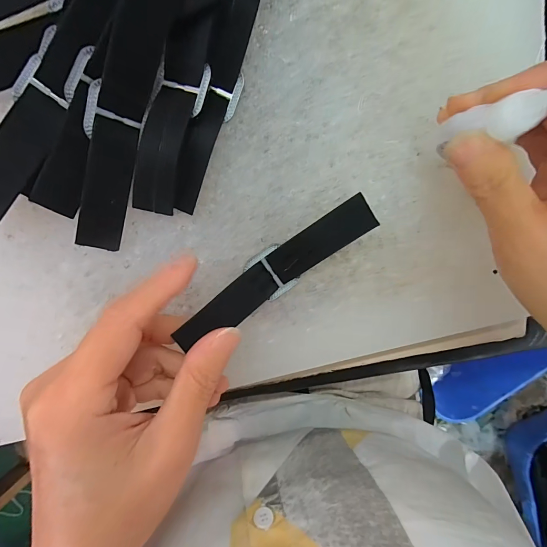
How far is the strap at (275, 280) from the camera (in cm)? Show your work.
Edges: (175, 343), (368, 206)
Real size ≈ 12.8 cm
Apparent size = √((368 − 175)² + (343 − 206)²) = 237 px
Focal length ≈ 320 px
Distance from the camera = focal length × real size / apparent size = 320 × 12.8 / 237 = 17.3 cm
